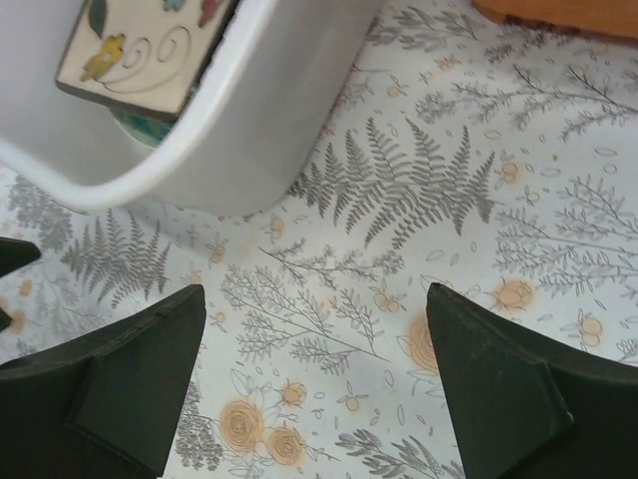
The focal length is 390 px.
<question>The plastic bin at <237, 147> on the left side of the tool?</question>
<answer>Yes</answer>
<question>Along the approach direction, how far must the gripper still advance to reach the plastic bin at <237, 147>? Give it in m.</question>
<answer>0.103</answer>
